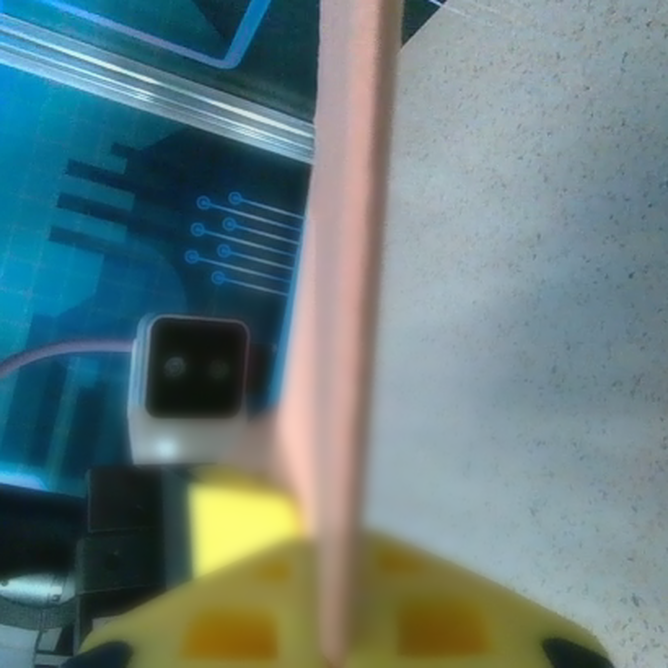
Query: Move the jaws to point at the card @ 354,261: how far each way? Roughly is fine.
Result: right: 0 cm, up: 5 cm
